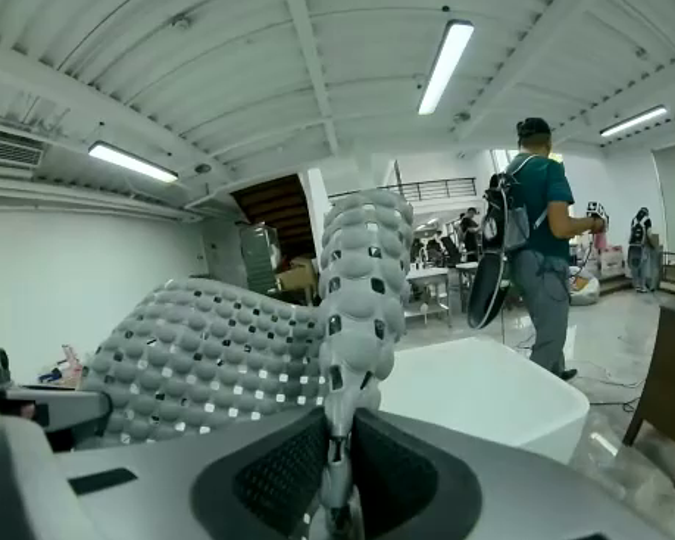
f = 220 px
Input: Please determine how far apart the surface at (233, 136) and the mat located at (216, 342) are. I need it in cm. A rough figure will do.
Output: 291 cm
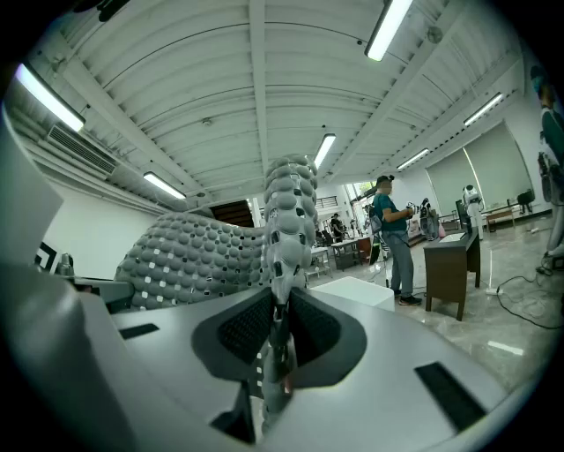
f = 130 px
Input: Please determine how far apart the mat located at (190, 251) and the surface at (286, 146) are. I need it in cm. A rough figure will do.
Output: 249 cm
